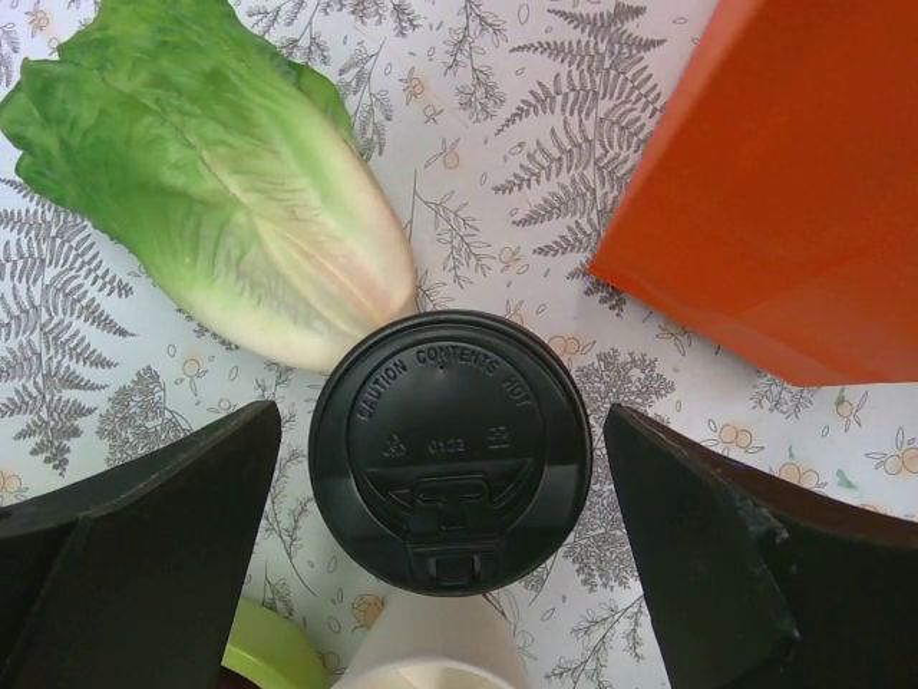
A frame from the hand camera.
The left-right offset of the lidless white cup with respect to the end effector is 0.5 centimeters left.
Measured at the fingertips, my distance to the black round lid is 2.2 centimeters.
